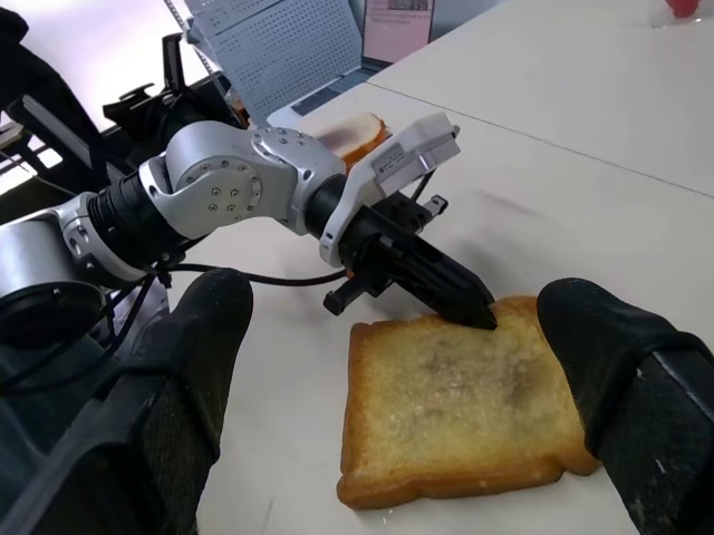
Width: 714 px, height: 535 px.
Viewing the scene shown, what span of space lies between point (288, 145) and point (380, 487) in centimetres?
22.2

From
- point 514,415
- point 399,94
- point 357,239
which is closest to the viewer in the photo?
point 514,415

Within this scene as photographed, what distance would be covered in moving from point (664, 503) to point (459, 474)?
0.532 ft

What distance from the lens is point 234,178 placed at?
0.28 metres

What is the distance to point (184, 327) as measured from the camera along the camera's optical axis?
7.6 cm

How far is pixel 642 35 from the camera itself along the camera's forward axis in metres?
0.49

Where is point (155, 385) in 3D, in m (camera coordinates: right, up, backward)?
(-0.028, -0.017, -0.064)

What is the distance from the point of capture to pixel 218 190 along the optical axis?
283 mm

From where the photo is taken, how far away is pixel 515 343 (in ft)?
0.82

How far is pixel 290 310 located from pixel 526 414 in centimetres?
20.1

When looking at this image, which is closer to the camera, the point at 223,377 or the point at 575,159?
the point at 223,377

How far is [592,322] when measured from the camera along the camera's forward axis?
0.08m

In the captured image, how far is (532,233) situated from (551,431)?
0.17 m

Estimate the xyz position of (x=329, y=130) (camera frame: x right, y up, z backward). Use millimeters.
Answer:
(-28, 180, -571)

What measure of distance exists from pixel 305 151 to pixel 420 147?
96 millimetres

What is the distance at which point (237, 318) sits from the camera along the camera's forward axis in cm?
9.3

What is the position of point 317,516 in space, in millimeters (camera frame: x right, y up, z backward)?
(-18, -133, -237)

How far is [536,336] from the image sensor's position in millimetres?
248

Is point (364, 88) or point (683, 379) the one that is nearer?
point (683, 379)

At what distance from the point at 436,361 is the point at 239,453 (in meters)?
0.14

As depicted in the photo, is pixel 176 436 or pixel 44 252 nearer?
pixel 176 436

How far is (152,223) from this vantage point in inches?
11.20

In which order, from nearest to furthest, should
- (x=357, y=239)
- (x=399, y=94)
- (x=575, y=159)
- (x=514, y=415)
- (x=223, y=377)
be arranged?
(x=223, y=377) < (x=514, y=415) < (x=357, y=239) < (x=575, y=159) < (x=399, y=94)
